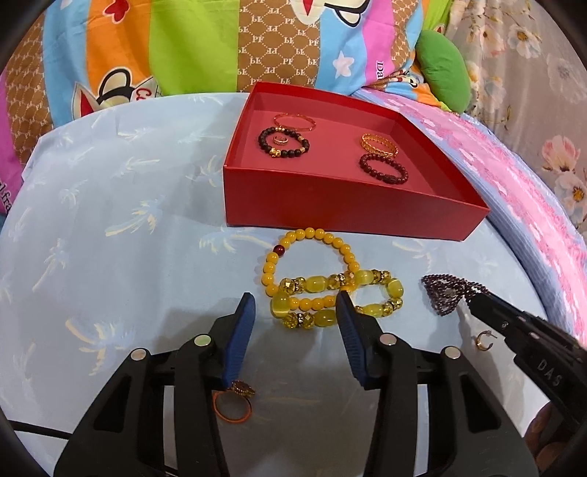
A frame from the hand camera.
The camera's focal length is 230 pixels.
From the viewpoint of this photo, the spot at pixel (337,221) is 159 millimetres away.
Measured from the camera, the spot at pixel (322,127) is 295 millimetres away.
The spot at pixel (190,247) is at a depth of 140 millimetres.
